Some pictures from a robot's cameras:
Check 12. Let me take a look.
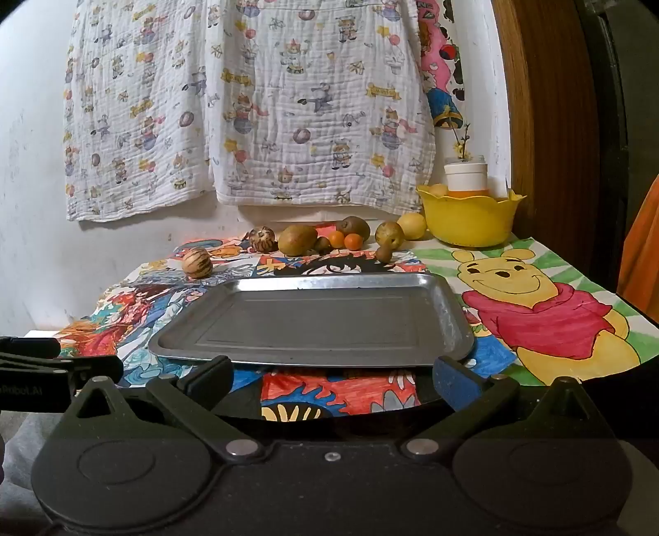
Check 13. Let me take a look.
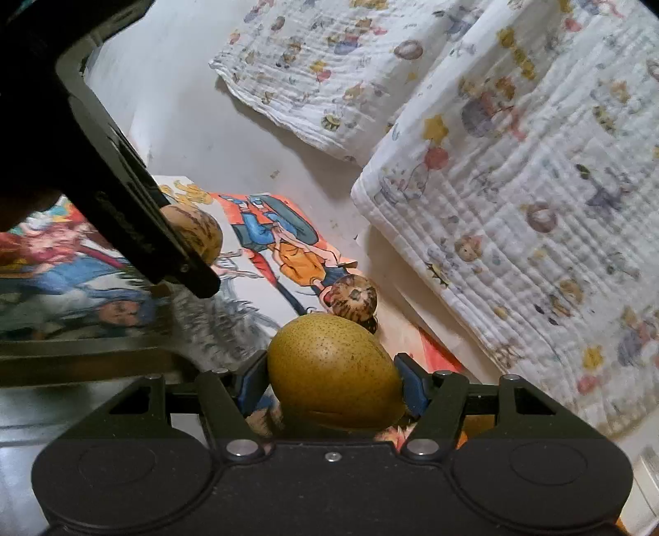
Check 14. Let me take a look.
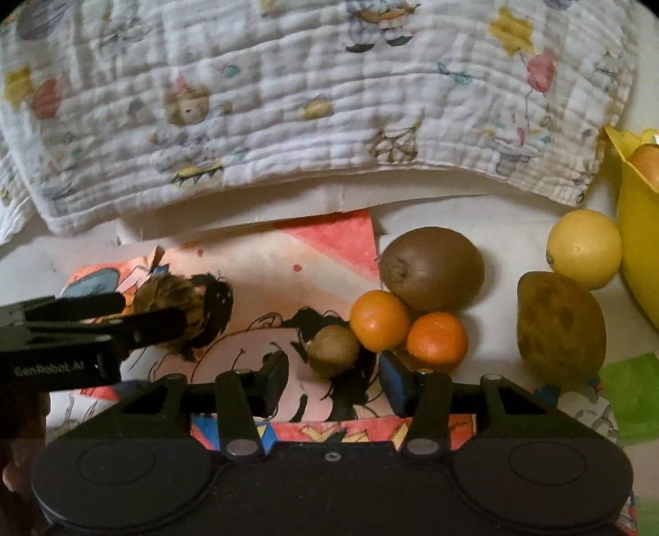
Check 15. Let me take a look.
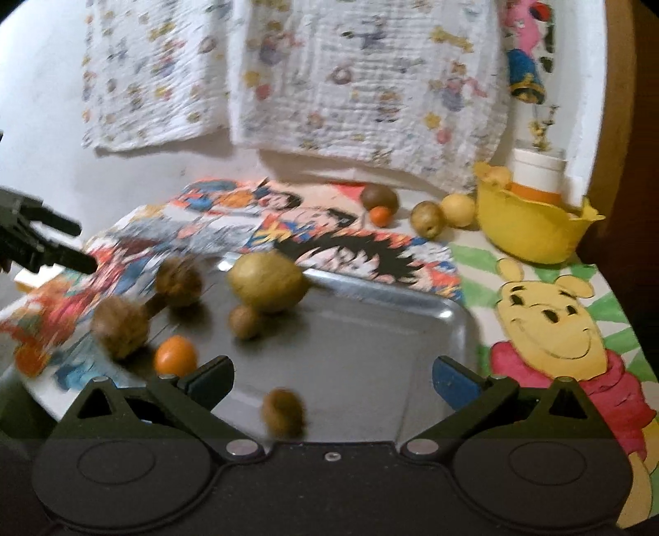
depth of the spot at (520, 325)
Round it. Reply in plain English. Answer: The spot at (520, 325) has a depth from the camera of 28 cm.
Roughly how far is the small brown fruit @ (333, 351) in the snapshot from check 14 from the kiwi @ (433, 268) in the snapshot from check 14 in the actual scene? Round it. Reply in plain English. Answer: A string stretched from the small brown fruit @ (333, 351) in the snapshot from check 14 to the kiwi @ (433, 268) in the snapshot from check 14 would measure 7 cm.
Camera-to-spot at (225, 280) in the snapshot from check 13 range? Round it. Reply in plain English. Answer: From the lens, the spot at (225, 280) in the snapshot from check 13 is about 27 cm away.
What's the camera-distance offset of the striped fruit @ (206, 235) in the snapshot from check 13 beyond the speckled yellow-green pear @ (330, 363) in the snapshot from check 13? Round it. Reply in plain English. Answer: The extra depth of the striped fruit @ (206, 235) in the snapshot from check 13 over the speckled yellow-green pear @ (330, 363) in the snapshot from check 13 is 6 cm.
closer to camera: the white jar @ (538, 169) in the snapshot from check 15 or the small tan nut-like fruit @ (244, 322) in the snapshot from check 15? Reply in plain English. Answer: Measured from the camera, the closer of the white jar @ (538, 169) in the snapshot from check 15 and the small tan nut-like fruit @ (244, 322) in the snapshot from check 15 is the small tan nut-like fruit.
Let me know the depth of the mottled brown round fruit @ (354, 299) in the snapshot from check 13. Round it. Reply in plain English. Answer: Relative to the camera, the mottled brown round fruit @ (354, 299) in the snapshot from check 13 sits at a depth of 32 cm.
